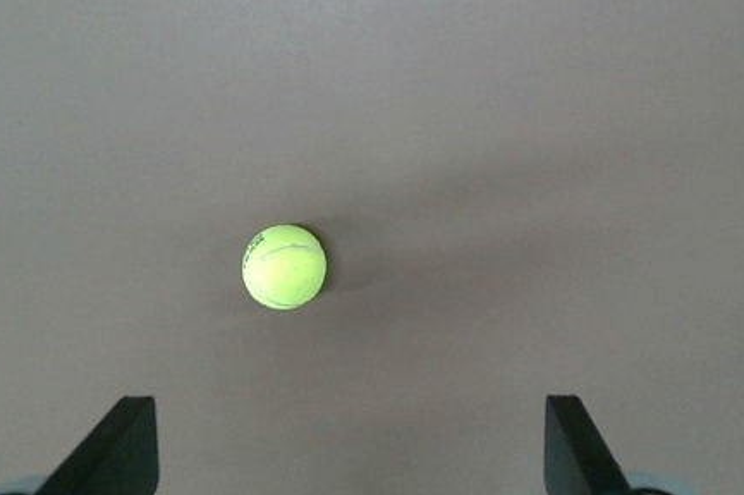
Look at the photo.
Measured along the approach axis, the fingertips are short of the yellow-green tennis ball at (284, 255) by 338 mm.
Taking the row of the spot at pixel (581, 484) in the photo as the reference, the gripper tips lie above it.
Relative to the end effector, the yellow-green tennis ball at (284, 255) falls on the left.
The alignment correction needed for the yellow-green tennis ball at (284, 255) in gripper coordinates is 74 mm to the left and 41 mm down.
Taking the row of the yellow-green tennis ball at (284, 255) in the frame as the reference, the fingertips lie below it.
